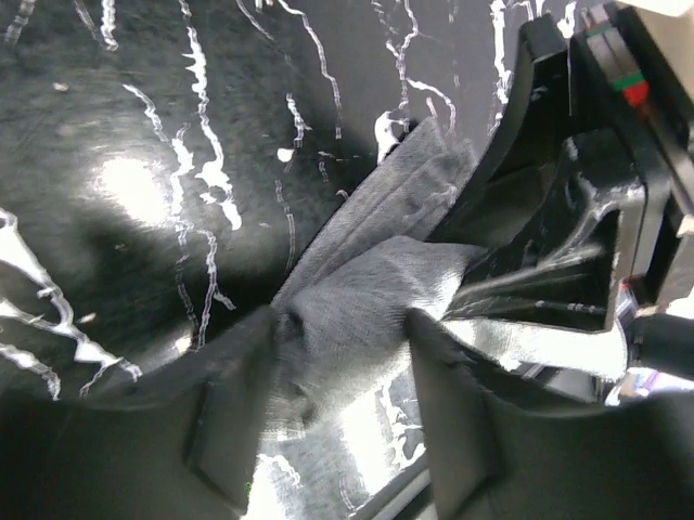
**Question:** I'd like the distance from the camera to the spot at (305, 165). Use inches. Answer in JSON.
**Answer:** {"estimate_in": 7.0}

**Question:** What's nearer the camera in this picture, the spot at (352, 207) or the spot at (149, 218)? Answer in JSON.
**Answer:** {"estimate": "spot at (149, 218)"}

**Question:** distance from the spot at (356, 234) to the spot at (305, 165)? Use inches. Answer in JSON.
**Answer:** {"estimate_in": 1.6}

